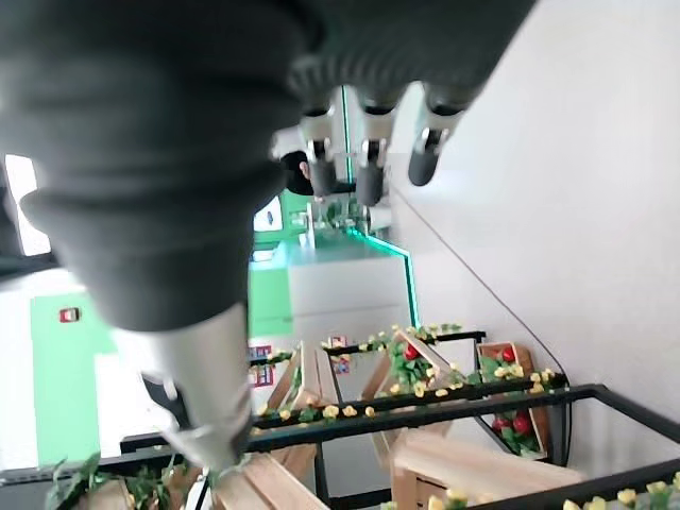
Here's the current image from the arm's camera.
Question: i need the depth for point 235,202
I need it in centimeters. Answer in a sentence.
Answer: Measured from the camera, point 235,202 is 6.6 cm away.

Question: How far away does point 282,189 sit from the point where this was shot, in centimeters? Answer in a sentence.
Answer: Point 282,189 appears at a camera distance of 7.7 cm.

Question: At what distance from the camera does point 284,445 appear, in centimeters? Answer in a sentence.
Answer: From the lens, point 284,445 is about 91.4 cm away.

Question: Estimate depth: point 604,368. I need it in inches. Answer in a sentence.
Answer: The camera is separated from point 604,368 by 38.5 in.

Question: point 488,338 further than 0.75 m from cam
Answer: yes

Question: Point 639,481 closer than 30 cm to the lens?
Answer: no

